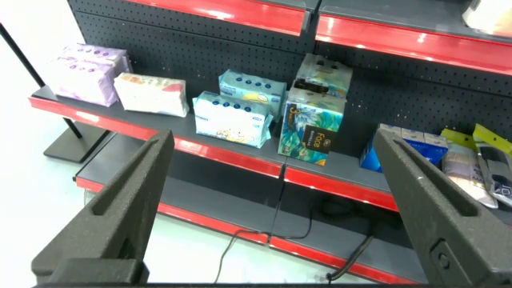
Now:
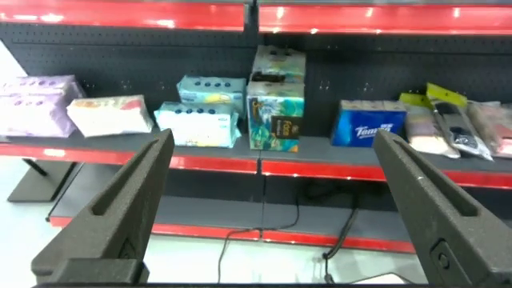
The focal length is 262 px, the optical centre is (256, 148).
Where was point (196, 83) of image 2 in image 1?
[237, 79]
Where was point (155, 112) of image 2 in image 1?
[194, 99]
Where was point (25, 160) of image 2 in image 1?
[65, 119]
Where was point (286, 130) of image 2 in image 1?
[317, 142]
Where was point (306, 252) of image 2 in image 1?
[309, 268]
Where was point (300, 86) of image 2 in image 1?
[341, 101]
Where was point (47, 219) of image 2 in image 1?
[74, 179]
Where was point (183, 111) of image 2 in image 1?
[220, 103]
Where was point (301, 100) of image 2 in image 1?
[339, 115]
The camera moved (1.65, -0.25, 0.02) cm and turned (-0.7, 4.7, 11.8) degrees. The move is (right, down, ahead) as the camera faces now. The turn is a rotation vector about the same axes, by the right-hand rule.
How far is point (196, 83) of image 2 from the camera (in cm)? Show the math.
Same point in image 1: (237, 79)
Lens distortion: small
Without the rotation = (237, 79) rotated by (0.7, -4.7, -11.8) degrees = (201, 82)
Disparity in x = 201 - 196 = 5 px, too small to triangulate
Estimated depth ≈ 78.5 cm
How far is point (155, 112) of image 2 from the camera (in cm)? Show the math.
Same point in image 1: (194, 99)
Lens distortion: small
Without the rotation = (194, 99) rotated by (0.7, -4.7, -11.8) degrees = (161, 111)
Disparity in x = 161 - 155 = 6 px, too small to triangulate
Estimated depth ≈ 70.2 cm
